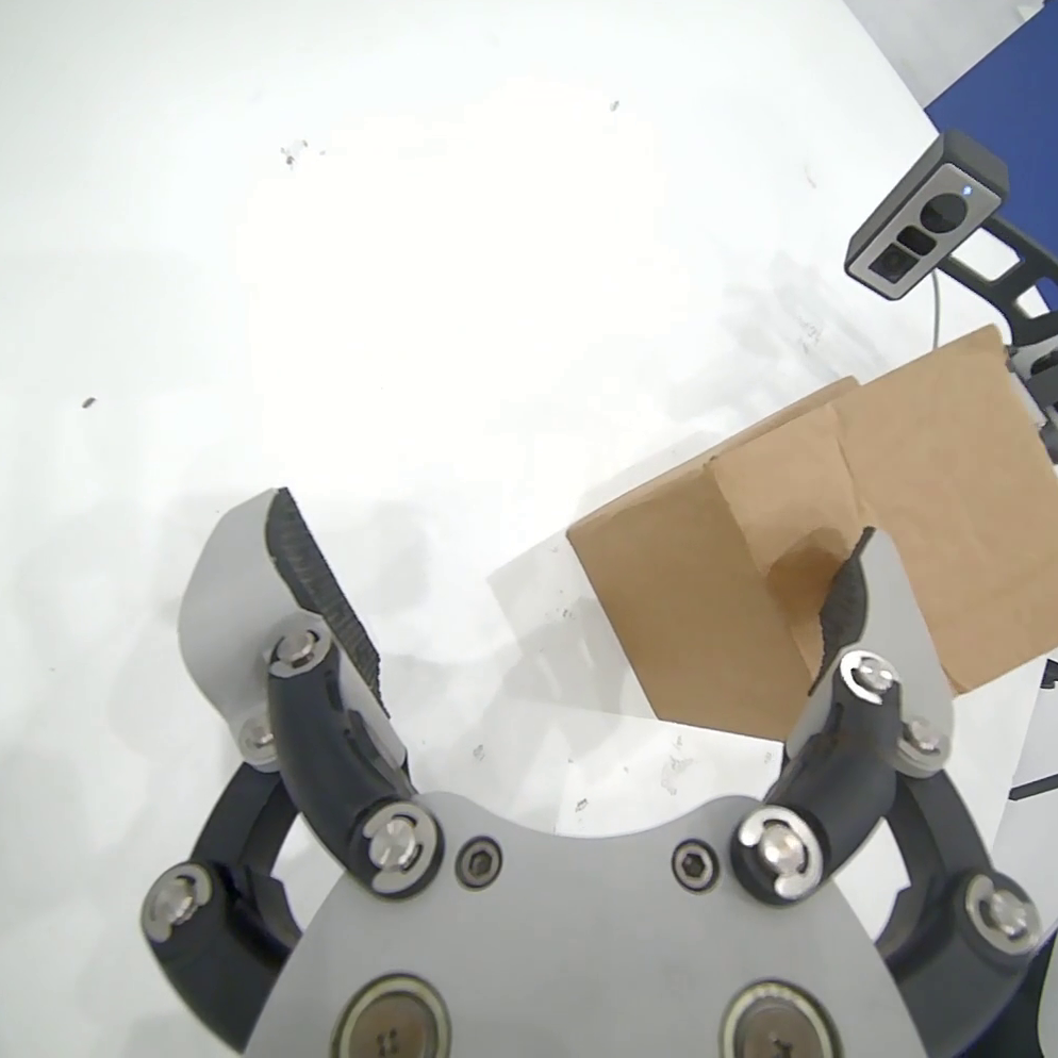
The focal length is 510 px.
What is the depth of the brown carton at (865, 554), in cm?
15.0
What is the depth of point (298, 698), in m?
0.07
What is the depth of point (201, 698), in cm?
12.9
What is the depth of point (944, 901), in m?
0.06
